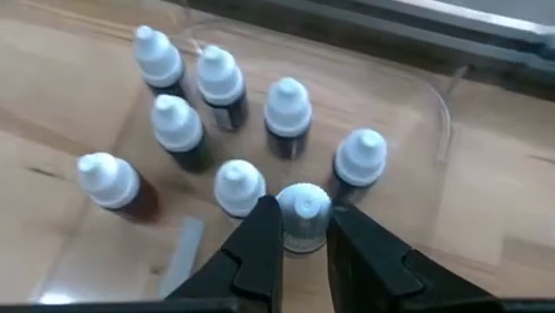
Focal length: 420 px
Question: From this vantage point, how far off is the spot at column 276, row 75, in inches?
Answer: 7.9 inches.

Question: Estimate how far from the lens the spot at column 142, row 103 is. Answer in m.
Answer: 0.198 metres.

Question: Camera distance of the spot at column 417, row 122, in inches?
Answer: 7.6 inches.

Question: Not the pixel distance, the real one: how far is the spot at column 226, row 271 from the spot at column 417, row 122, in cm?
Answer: 14.9 centimetres.

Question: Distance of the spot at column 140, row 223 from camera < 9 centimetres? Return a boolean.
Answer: False

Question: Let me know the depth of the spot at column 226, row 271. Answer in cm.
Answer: 6.7 centimetres.

